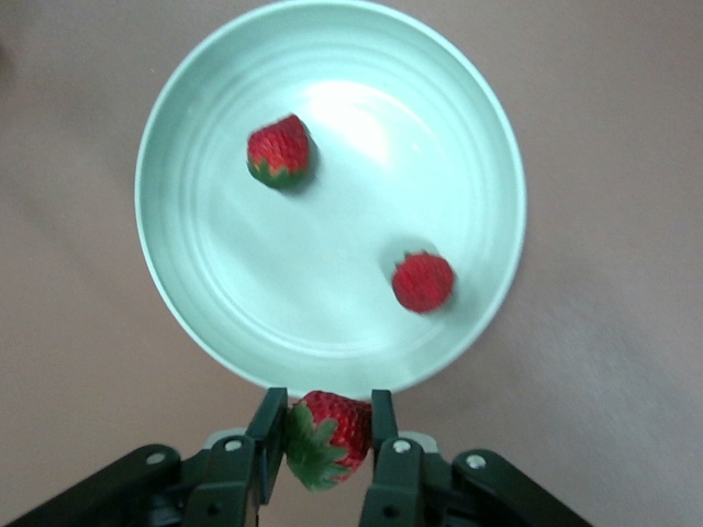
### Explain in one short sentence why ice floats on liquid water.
Ice floats because it is less dense than liquid water.

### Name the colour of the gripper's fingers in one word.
Black

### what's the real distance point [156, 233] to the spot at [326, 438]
about 16.0cm

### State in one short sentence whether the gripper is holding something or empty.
The gripper is holding a strawberry between its fingers.

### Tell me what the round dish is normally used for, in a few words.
Serving or holding food.

